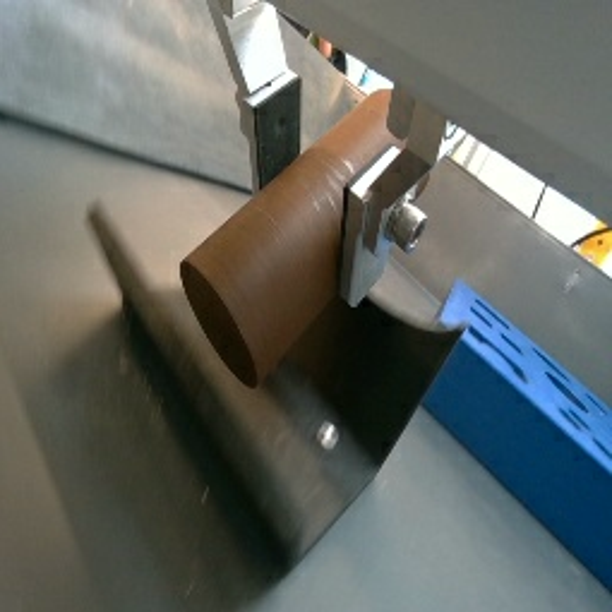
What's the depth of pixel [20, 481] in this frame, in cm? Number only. 10.3
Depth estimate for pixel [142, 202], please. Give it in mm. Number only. 262
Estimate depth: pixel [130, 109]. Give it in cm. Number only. 30.3
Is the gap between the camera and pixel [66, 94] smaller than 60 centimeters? Yes.
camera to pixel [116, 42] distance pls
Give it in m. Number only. 0.298
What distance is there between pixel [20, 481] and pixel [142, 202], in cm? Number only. 18.7
